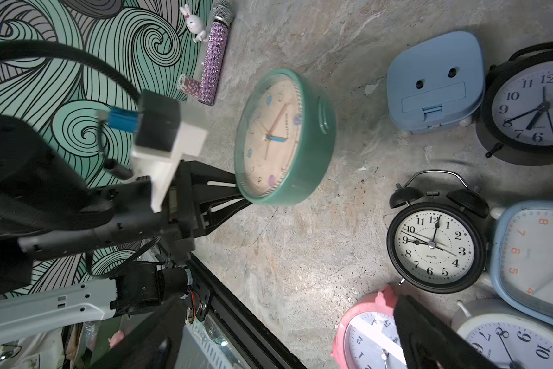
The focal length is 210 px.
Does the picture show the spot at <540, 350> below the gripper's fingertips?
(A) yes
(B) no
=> (A)
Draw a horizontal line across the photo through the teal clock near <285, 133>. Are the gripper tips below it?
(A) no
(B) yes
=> (B)
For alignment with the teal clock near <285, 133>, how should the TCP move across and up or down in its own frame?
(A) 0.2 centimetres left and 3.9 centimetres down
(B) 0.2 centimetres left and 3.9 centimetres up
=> (B)
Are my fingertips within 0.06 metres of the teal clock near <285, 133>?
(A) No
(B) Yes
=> (A)
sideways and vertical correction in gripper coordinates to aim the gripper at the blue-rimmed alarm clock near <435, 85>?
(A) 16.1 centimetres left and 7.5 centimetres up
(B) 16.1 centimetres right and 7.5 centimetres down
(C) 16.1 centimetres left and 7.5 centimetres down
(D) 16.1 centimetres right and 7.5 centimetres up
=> (D)
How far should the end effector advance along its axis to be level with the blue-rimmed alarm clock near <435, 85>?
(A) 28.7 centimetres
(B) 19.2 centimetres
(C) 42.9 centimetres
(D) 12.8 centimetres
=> (B)
